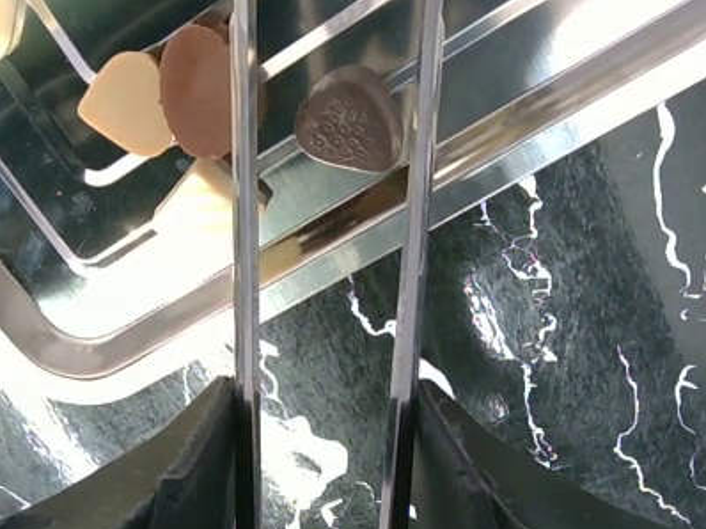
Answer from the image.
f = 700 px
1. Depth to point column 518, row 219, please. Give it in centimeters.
22.4
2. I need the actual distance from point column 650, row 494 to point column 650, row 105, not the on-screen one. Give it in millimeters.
143
